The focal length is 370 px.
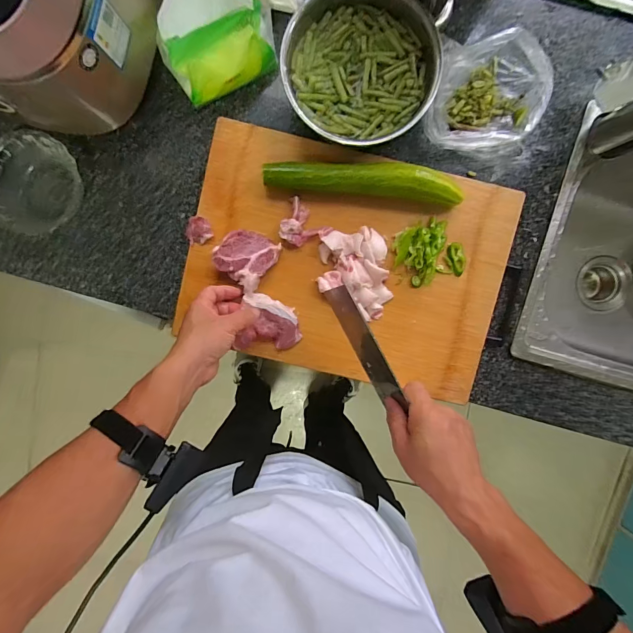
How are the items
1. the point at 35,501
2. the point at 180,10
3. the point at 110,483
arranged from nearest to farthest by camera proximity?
the point at 35,501
the point at 110,483
the point at 180,10

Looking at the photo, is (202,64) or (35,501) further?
(202,64)

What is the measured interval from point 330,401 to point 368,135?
0.964m

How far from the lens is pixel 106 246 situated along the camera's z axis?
21.06 inches

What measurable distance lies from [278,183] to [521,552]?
47.8 centimetres

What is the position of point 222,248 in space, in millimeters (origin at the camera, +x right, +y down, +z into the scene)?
(-128, -93, 496)

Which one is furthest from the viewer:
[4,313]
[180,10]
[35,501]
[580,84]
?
[4,313]

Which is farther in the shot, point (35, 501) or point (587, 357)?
point (587, 357)

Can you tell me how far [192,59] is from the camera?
0.459m

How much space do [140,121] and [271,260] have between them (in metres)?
0.278

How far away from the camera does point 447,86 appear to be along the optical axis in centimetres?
47.4

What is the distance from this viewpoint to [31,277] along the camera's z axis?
0.539 metres

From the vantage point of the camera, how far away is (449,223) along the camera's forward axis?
522 millimetres

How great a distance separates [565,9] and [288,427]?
1.277m

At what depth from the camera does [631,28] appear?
0.519 meters

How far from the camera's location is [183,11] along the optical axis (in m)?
0.445

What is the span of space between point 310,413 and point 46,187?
3.290 ft

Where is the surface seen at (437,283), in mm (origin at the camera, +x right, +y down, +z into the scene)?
(174, -48, 525)

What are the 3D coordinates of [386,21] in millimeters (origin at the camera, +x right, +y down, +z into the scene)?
(90, -377, 467)

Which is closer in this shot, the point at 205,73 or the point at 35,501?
the point at 35,501

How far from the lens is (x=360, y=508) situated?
37.6 centimetres

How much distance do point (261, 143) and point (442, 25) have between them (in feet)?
1.000

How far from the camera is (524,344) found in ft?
1.767
